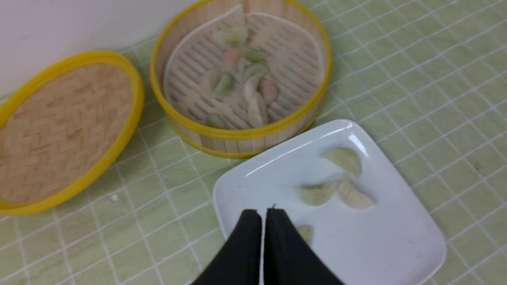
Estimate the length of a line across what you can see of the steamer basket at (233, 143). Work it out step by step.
Physical size ~ 24.5 cm
Edge pixels: (150, 79), (328, 79)
Size in pixels = 328 - 150 = 178 px
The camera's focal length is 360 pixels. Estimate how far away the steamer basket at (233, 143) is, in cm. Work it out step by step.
Depth = focal length * physical size / size in pixels = 360 * 24.5 / 178 = 49.6 cm
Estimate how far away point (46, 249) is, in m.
0.461
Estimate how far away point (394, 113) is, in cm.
53.7
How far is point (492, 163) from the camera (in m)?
0.496
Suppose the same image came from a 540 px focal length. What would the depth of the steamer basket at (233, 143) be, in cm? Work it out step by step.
Depth = focal length * physical size / size in pixels = 540 * 24.5 / 178 = 74.3 cm
